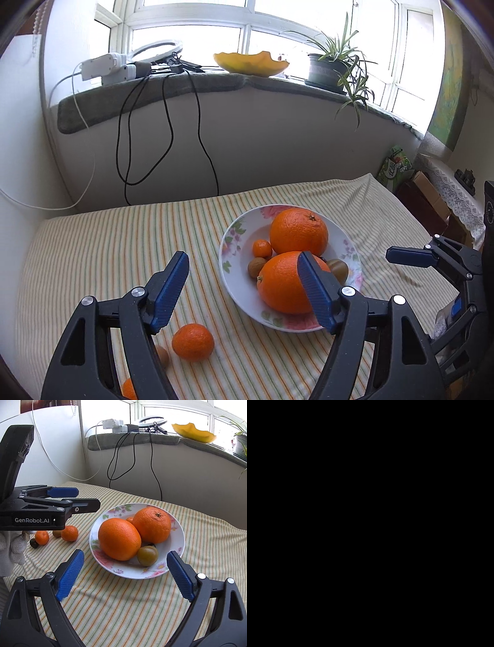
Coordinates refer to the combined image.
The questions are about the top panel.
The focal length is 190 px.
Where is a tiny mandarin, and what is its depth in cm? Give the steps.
Location: (263, 248)
Endpoints: (252, 247), (272, 250)
Size in the image = sqrt((272 - 252)**2 + (250 - 247)**2) = 20 px
True size ~ 2.4 cm
Distance from the camera = focal length * true size / size in the image = 190 * 2.4 / 20 = 22.8 cm
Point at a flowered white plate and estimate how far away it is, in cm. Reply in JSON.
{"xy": [228, 246], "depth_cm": 21.1}
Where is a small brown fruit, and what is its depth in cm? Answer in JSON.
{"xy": [162, 355], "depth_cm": 11.9}
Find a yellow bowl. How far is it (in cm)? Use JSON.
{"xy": [252, 63], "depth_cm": 31.8}
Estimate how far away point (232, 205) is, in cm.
30.6
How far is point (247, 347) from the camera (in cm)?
14.8
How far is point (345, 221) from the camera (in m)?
0.305
